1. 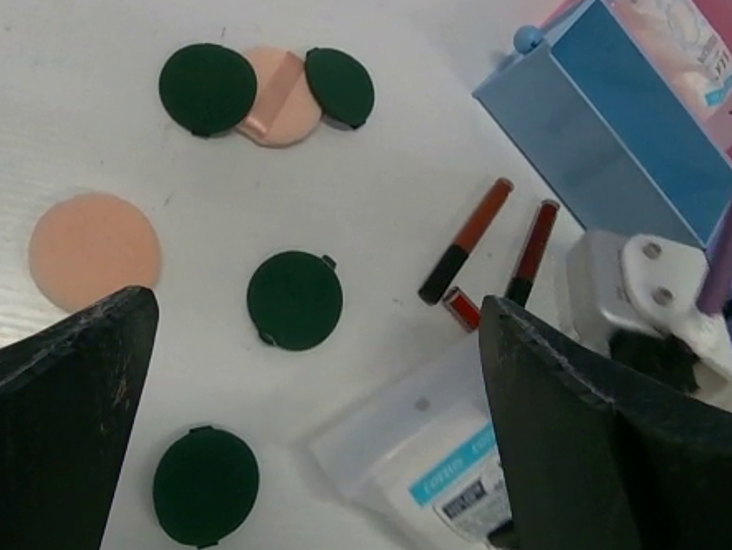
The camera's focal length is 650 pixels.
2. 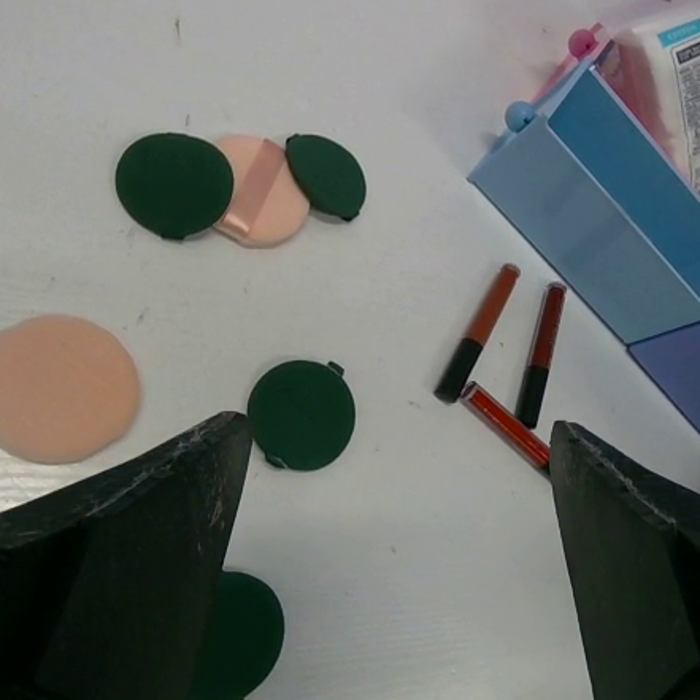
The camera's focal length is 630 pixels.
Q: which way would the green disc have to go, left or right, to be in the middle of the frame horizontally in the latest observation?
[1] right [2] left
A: [1]
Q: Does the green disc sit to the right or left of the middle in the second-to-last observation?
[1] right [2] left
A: [2]
